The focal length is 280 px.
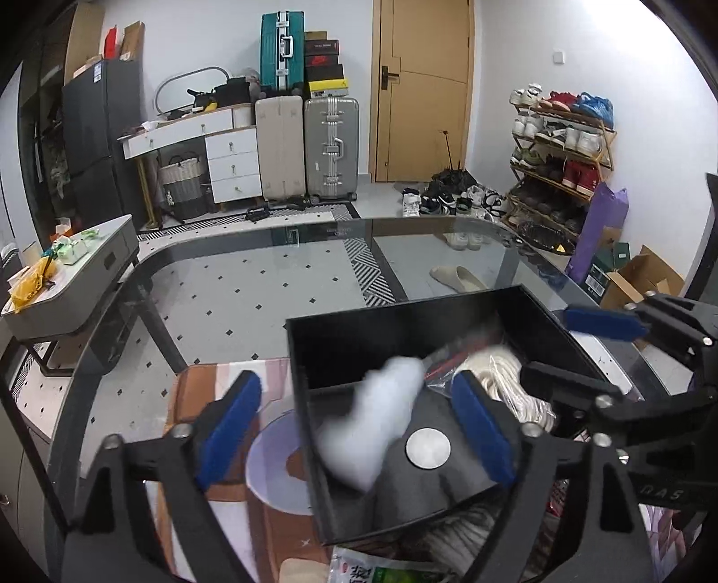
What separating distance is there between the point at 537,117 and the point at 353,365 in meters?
1.811

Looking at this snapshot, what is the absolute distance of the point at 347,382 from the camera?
19.6 centimetres

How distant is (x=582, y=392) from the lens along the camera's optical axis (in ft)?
0.279

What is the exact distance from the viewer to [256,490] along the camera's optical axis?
0.134 metres

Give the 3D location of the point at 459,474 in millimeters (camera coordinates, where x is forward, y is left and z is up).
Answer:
(142, -66, -113)

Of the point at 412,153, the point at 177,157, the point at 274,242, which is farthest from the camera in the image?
the point at 412,153

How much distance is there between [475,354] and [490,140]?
2.459 metres

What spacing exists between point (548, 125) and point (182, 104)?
2452 mm

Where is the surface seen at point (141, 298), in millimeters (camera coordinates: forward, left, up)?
(324, 328, -1)

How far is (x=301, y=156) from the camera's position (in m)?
1.582

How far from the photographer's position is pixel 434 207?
1546mm

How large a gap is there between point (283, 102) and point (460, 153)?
5.526 ft

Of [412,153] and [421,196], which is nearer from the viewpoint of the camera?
[421,196]

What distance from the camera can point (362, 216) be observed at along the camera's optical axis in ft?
5.316

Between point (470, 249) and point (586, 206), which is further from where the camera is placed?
point (586, 206)

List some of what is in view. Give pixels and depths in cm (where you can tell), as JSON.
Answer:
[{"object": "black open box", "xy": [341, 341], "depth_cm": 16.9}, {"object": "shoe rack", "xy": [561, 156], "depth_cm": 114.7}, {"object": "side table", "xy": [76, 278]}, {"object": "patterned mat", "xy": [206, 395]}, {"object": "round metal disc", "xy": [427, 448], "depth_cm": 15.8}]

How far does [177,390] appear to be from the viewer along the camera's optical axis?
185 millimetres

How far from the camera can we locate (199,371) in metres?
0.204
